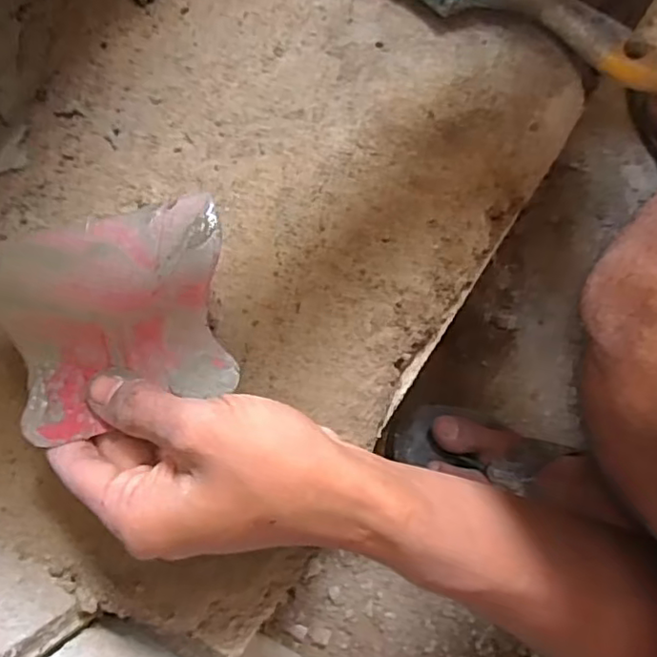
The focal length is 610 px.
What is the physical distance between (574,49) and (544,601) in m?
0.333

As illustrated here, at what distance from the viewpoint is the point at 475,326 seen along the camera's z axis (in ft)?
2.003

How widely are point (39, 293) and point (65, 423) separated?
0.066m

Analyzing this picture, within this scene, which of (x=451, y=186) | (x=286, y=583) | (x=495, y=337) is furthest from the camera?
(x=495, y=337)

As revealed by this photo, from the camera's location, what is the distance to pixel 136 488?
24.4 centimetres

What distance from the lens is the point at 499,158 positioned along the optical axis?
0.394 meters

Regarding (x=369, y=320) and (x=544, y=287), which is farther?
(x=544, y=287)

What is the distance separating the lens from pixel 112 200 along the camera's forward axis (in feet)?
1.177

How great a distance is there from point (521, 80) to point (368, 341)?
20.0 cm

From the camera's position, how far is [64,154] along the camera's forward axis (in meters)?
0.360

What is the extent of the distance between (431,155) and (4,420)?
292 millimetres

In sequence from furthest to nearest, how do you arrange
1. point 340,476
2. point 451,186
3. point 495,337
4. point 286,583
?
point 495,337 → point 451,186 → point 286,583 → point 340,476

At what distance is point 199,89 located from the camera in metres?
0.380

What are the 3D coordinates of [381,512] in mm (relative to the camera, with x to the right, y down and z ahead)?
(21, 76, 252)

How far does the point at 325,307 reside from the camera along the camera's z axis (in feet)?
1.168

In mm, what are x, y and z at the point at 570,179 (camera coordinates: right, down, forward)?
(245, -150, 656)

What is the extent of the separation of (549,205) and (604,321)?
1.475 feet

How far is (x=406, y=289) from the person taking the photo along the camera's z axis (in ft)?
1.194

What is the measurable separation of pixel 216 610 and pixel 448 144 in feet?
0.995

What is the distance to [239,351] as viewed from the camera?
34.3 cm

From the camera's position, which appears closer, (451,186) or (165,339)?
(165,339)

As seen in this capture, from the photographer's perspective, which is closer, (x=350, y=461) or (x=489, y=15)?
(x=350, y=461)

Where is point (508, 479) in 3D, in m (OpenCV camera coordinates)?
(0.154, 0.132, 0.539)
